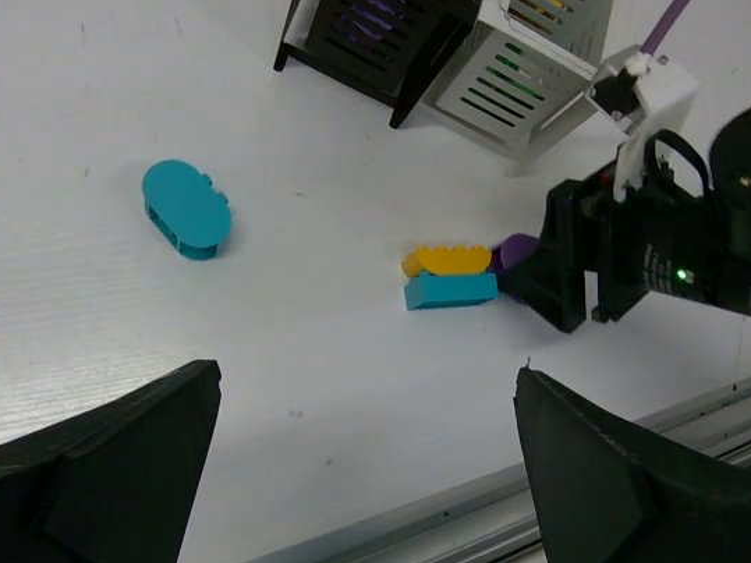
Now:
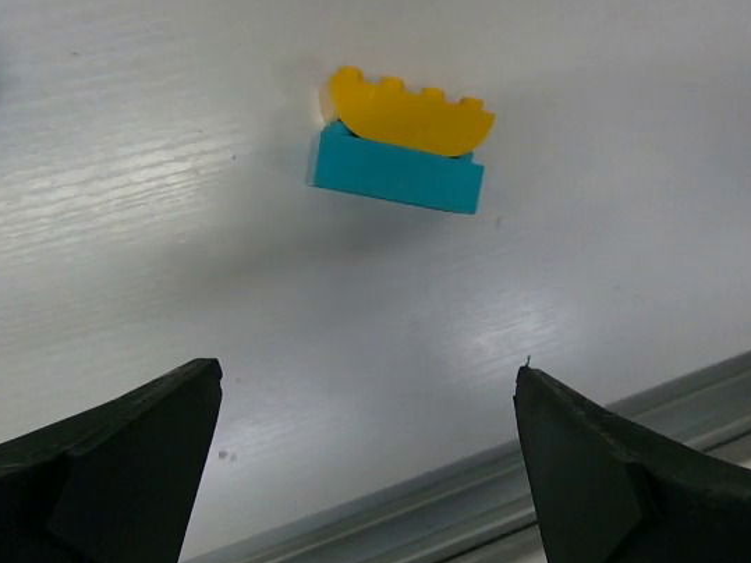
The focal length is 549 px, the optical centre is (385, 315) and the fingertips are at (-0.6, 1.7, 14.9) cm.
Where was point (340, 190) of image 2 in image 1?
[428, 301]
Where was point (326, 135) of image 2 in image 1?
[420, 275]
